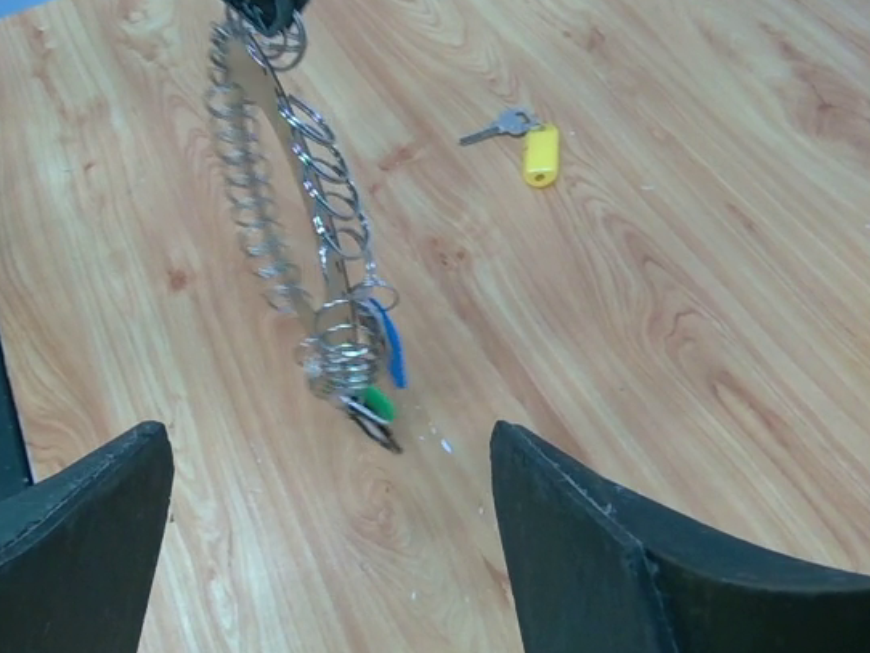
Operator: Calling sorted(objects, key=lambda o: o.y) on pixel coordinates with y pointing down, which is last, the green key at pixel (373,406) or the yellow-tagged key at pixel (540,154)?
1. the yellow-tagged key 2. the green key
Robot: 2.
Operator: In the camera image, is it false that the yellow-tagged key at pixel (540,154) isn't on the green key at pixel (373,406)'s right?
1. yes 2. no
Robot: 1.
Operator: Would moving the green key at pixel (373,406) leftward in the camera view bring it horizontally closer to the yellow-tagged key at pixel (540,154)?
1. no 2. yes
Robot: 1.
